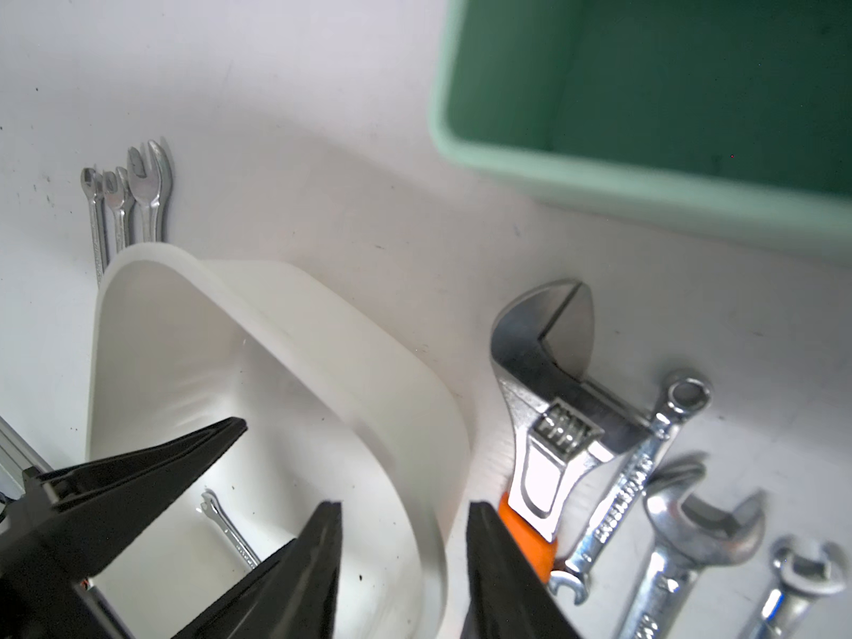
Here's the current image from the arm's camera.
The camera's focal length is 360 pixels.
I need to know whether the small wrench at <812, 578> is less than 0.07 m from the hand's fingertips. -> no
